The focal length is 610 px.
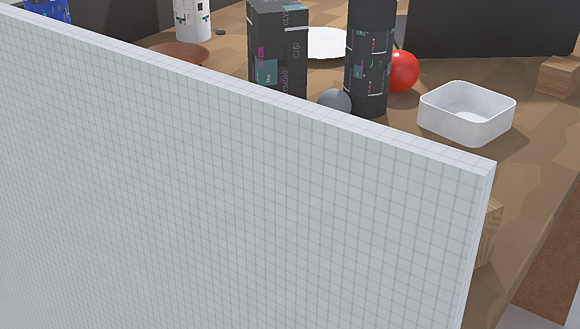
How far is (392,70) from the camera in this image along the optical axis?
1.060 meters

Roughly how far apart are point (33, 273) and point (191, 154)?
1.456 feet

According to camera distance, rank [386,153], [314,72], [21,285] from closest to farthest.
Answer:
[386,153], [21,285], [314,72]

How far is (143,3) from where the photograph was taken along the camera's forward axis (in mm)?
1294

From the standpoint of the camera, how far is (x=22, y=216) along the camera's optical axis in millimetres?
763

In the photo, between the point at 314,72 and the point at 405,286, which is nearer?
the point at 405,286

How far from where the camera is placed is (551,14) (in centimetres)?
119.7

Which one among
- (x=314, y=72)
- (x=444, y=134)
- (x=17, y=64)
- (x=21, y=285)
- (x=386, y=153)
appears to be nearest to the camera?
(x=386, y=153)

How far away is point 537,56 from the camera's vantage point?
4.120 feet

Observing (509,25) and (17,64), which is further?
(509,25)

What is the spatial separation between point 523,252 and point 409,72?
429 millimetres

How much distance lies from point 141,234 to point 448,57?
84.0 cm

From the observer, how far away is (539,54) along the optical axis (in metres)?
1.252

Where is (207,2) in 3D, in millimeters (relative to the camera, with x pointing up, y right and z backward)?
(341, -174, -1286)

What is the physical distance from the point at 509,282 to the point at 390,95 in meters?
0.485

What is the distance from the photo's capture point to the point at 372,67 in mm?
968

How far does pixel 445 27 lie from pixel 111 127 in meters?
0.830

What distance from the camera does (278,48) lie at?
2.902ft

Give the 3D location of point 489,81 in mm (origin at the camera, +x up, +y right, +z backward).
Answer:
(157, 376, -1151)

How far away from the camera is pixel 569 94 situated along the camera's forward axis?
1093 mm

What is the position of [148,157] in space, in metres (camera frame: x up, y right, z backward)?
(0.006, -0.126, -0.543)

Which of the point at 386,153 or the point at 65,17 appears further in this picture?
the point at 65,17

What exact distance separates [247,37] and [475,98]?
40.3 centimetres
